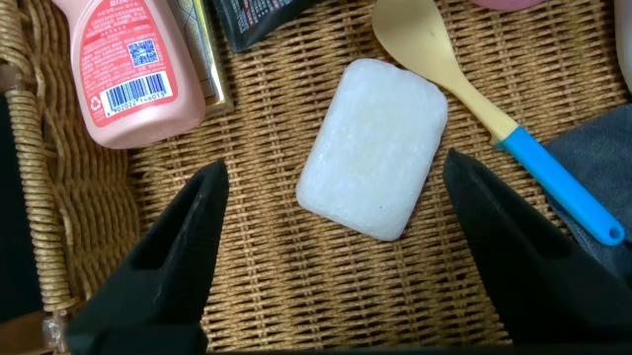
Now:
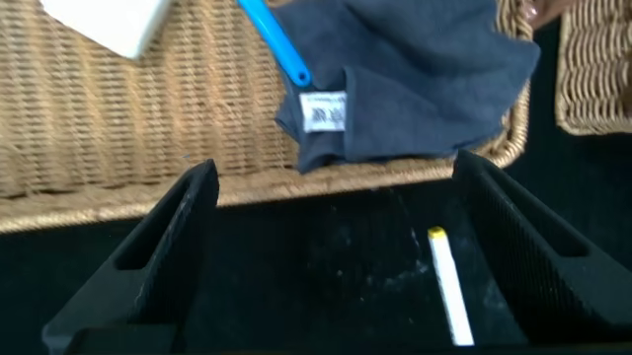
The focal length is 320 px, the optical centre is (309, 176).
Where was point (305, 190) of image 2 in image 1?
out of view
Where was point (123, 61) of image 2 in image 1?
[367, 238]
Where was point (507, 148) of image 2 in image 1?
out of view
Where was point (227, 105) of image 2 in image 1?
hidden
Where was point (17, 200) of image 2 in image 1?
out of view
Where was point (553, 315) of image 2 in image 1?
on the gripper
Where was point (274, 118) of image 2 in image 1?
hidden
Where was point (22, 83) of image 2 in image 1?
[260, 279]
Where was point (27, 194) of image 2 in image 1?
out of view
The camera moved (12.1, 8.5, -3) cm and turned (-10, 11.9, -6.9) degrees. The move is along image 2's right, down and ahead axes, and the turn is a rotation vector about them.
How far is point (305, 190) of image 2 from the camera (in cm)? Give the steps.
Match in image 1: out of view, so can't triangulate
Depth ≈ 19.3 cm
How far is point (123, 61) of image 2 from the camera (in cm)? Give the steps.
Match in image 1: (367, 238)
Lens distortion: small
With the camera's turn undone = (367, 238) rotated by (10, -11.9, 6.9) degrees = (295, 183)
Disparity in x = 295 - 123 = 172 px
Pixels from centre = 295 - 309 = -14 px
Depth = (focal length * move right - pixels from centre * move ahead) / disparity = (320 * 12.1 - (-14) * (-3)) / 172 = (3872 - 42) / 172 = 3830 / 172 = 22.3 cm
